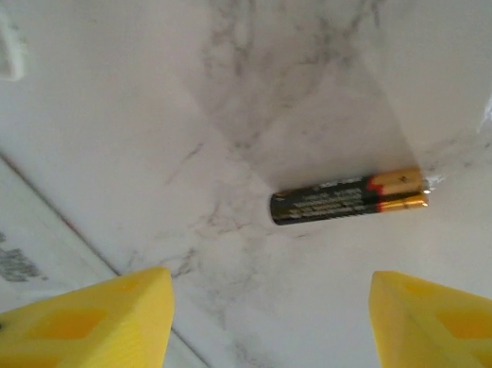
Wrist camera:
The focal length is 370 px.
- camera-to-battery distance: 9.6cm
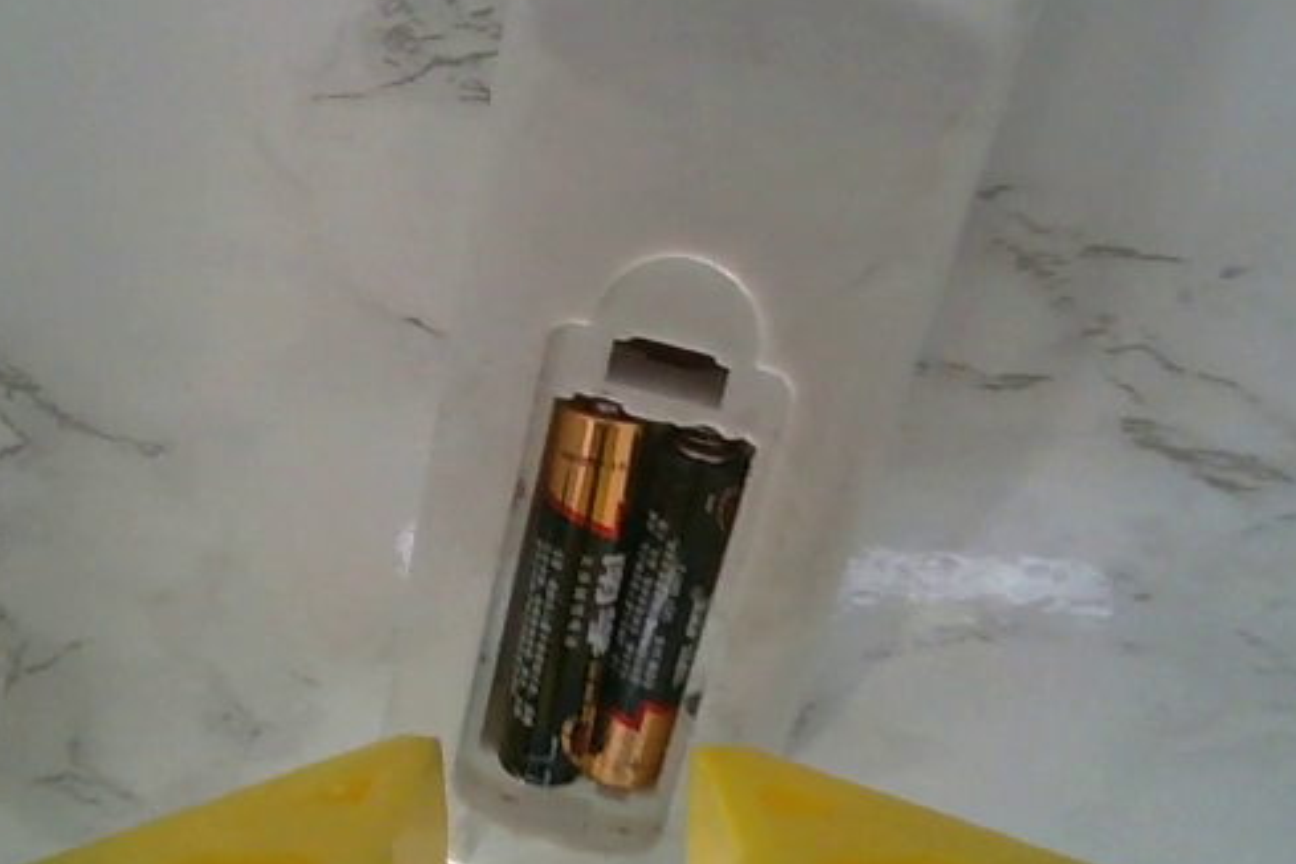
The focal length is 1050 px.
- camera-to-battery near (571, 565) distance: 11.3cm
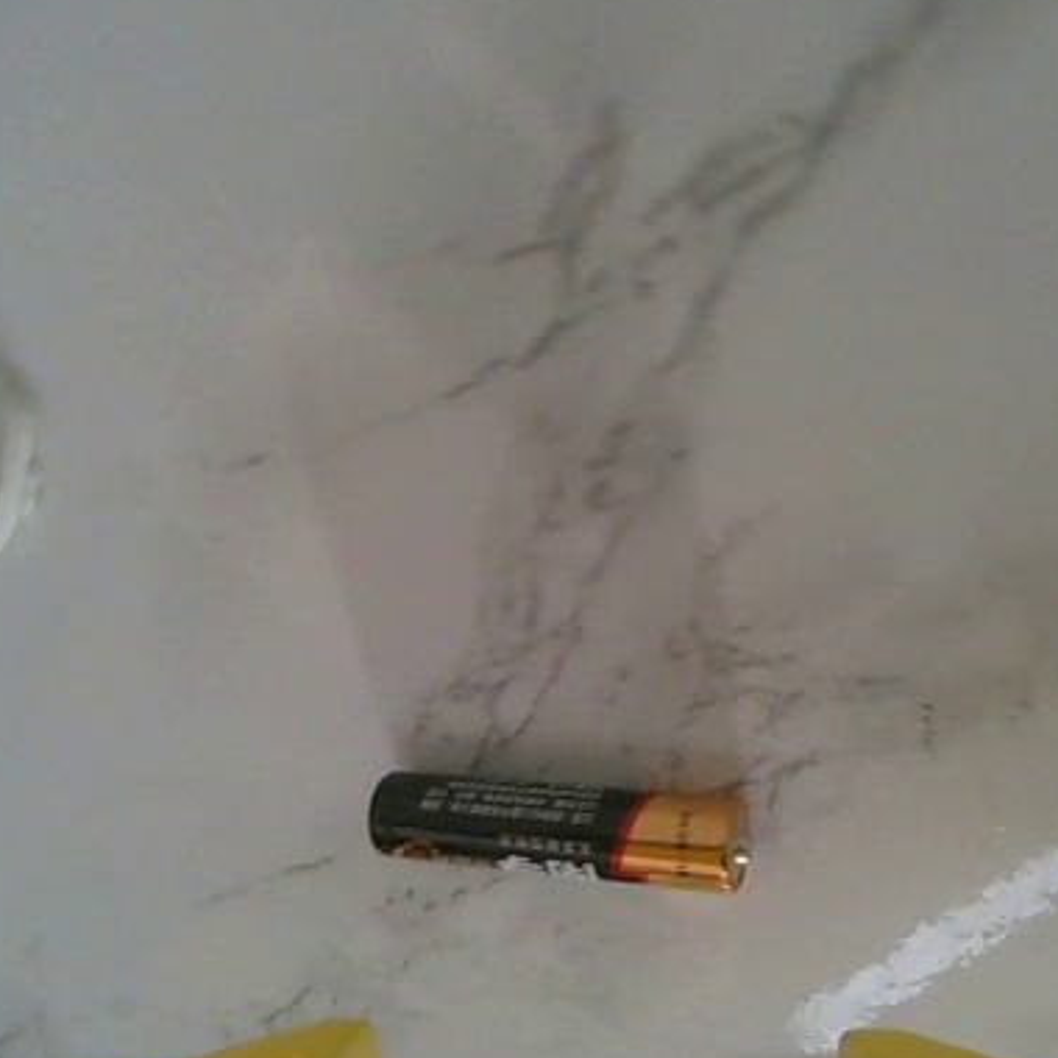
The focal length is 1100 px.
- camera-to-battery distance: 11.8cm
